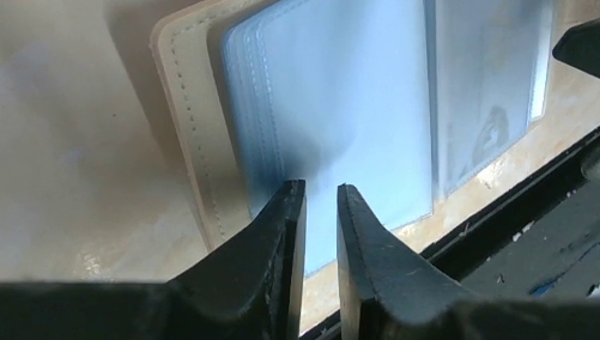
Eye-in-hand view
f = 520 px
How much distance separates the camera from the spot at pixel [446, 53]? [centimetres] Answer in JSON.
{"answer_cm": 16.3}
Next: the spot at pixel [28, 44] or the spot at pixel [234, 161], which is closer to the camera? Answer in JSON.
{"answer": "spot at pixel [28, 44]"}
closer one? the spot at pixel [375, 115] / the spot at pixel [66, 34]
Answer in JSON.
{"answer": "spot at pixel [66, 34]"}
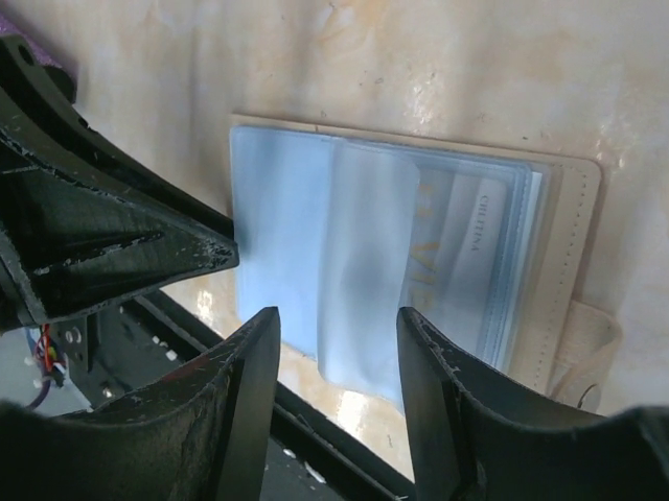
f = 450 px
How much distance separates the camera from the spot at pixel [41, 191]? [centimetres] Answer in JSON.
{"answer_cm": 16.9}
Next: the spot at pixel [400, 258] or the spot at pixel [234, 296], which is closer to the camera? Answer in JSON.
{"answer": "spot at pixel [400, 258]"}
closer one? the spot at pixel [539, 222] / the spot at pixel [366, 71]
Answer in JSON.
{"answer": "spot at pixel [539, 222]"}
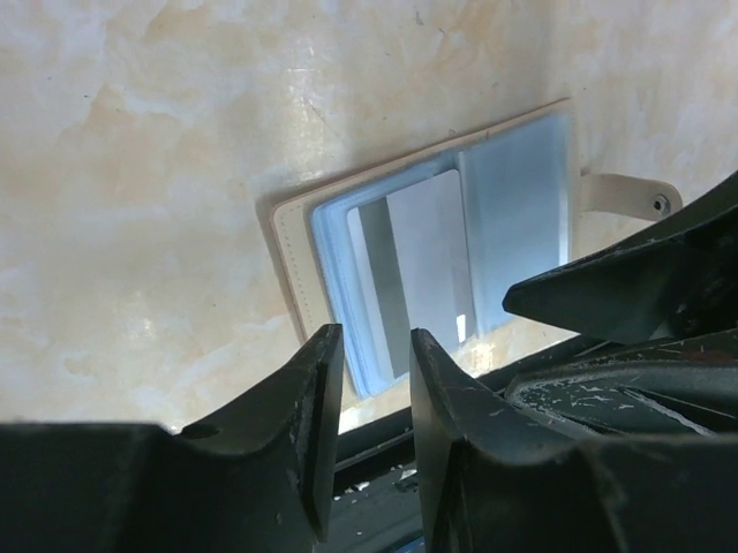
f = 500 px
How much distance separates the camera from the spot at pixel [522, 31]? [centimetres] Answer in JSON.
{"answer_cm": 21.0}
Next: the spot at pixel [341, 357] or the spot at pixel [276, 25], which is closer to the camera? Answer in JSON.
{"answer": "spot at pixel [341, 357]"}
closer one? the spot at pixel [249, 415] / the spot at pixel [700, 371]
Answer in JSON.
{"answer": "spot at pixel [249, 415]"}
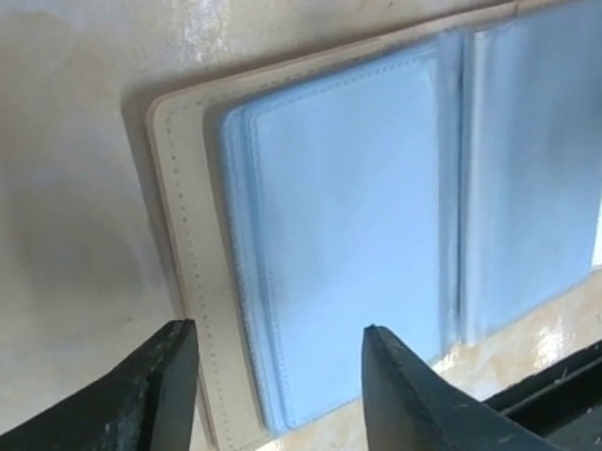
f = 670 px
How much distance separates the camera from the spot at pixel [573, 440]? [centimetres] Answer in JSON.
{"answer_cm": 28.8}
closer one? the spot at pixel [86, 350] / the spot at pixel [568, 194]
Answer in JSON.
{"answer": "spot at pixel [86, 350]"}
